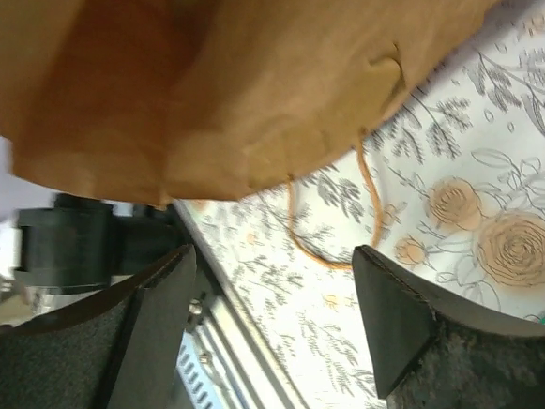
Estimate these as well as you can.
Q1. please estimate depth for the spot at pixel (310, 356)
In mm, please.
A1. I'd estimate 272 millimetres.

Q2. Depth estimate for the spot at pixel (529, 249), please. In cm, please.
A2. Around 18.2 centimetres.

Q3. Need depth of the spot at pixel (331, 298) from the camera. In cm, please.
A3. Its depth is about 26.3 centimetres.

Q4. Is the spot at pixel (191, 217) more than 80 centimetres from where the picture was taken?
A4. No.

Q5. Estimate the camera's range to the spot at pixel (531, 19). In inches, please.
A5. It's 7.4 inches away.

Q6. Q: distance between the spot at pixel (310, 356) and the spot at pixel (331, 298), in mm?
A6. Best guess: 49 millimetres.

